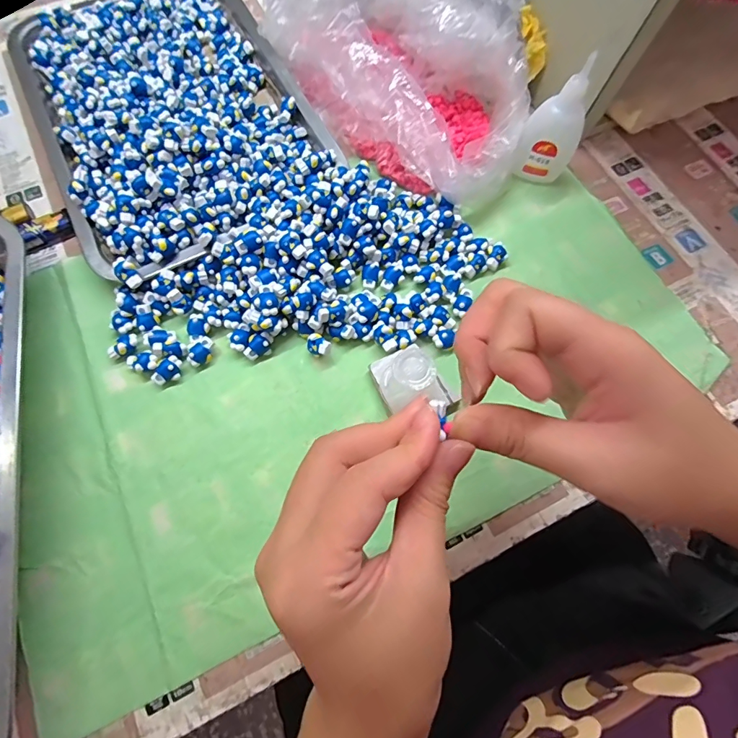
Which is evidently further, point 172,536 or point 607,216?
point 607,216

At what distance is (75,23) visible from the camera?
36.0cm

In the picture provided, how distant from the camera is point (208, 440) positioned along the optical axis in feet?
0.898

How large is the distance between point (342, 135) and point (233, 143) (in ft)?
0.318

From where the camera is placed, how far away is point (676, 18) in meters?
0.404

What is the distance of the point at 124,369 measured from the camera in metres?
0.287

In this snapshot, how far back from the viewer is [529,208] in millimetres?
349

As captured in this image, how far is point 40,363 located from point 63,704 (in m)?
0.208

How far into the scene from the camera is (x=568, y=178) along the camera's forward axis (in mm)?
364

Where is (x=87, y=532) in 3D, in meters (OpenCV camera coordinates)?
(-0.175, 0.101, 0.252)

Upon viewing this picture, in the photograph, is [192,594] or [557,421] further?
[192,594]

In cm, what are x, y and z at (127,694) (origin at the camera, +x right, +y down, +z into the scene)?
(-13.5, 18.2, 22.9)

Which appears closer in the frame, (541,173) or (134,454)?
(134,454)

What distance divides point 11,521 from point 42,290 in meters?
0.176

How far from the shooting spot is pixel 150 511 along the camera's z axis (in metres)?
0.256

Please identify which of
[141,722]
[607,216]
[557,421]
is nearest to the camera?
[557,421]

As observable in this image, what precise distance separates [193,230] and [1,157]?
0.668 feet

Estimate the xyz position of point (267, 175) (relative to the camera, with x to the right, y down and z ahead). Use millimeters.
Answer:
(-77, -146, 309)

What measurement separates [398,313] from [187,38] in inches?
13.41

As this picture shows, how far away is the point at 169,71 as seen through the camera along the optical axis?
0.350 metres

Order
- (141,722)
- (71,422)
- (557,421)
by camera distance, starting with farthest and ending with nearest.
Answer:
(71,422)
(141,722)
(557,421)

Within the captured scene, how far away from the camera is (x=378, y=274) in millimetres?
315

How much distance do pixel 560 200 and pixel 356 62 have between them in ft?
0.650
